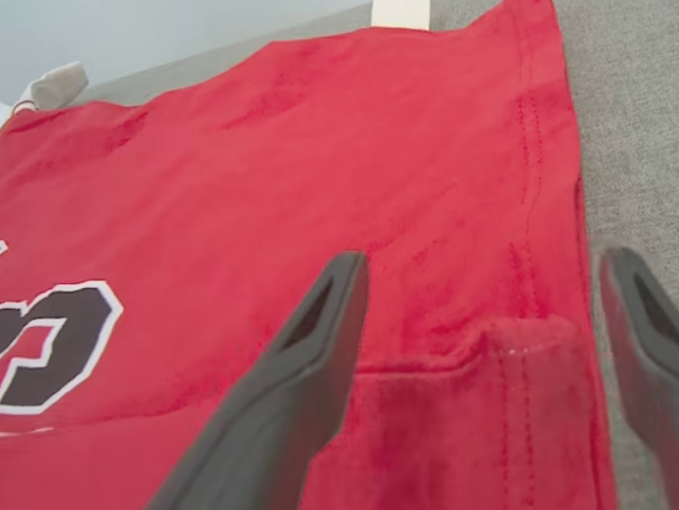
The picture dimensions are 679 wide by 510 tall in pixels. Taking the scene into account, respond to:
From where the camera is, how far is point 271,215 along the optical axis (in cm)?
22.2

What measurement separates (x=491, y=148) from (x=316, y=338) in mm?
126

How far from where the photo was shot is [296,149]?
248 millimetres

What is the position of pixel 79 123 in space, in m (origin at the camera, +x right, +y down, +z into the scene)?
(-0.119, -0.063, 0.325)

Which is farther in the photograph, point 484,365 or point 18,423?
point 18,423

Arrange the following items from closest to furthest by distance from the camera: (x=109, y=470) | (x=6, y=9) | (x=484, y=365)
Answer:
(x=484, y=365), (x=109, y=470), (x=6, y=9)

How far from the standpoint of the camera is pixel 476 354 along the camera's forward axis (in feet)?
0.45

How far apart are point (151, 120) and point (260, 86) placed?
0.06 meters

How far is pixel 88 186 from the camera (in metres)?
0.29

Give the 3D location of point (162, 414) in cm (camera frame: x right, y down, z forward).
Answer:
(-4.5, 4.2, 17.6)

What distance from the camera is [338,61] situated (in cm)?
27.8

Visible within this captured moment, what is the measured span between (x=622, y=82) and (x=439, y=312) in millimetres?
110

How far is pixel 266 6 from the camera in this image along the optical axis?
1.818 ft

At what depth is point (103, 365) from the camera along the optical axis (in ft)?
0.66

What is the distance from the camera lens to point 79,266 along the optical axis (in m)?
0.25

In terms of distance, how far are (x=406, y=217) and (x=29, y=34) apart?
0.55 metres

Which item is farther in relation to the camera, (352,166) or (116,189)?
(116,189)

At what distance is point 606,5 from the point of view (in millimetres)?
238

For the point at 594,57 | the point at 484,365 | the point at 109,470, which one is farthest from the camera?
the point at 594,57

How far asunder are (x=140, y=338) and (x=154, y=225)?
0.06m

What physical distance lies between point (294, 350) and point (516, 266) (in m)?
0.08

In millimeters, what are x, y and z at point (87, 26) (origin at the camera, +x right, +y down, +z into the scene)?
(-217, -203, 601)

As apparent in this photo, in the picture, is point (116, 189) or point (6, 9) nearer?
point (116, 189)
